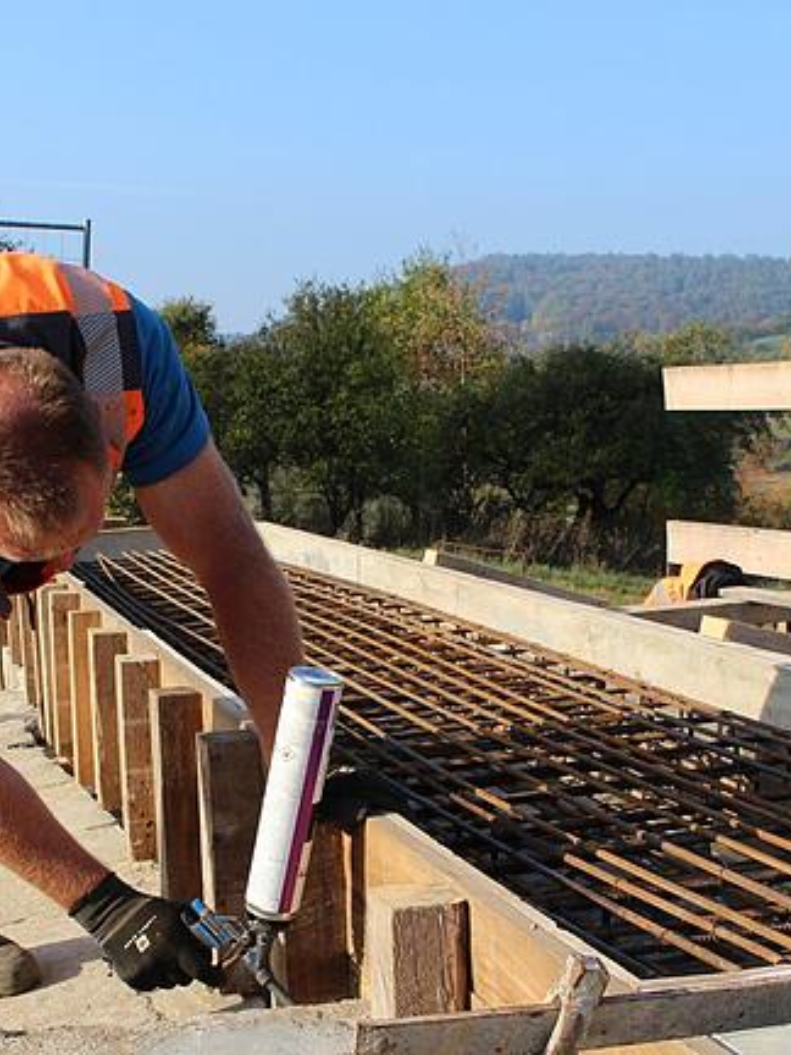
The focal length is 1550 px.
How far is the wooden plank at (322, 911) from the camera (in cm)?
282.0
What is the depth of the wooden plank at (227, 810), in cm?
296.5
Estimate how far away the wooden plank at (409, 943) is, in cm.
212.7
